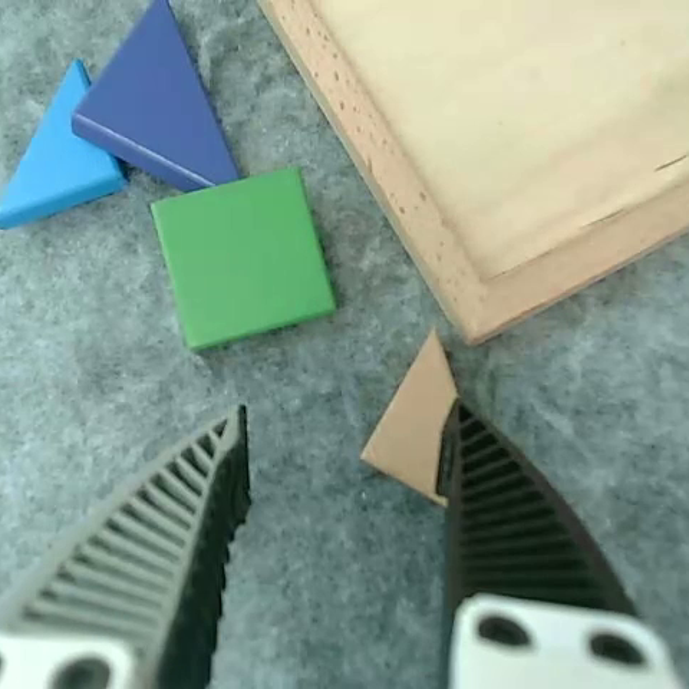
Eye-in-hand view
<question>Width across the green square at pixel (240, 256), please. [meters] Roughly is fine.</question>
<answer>0.03m</answer>
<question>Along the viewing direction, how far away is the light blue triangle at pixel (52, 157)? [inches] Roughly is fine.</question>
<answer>6in</answer>
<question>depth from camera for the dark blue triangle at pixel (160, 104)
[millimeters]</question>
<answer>145mm</answer>
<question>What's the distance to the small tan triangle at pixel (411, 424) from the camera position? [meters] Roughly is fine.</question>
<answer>0.13m</answer>
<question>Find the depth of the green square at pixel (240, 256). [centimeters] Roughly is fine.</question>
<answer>13cm</answer>
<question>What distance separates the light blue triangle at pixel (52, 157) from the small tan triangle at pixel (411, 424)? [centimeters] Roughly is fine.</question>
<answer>10cm</answer>
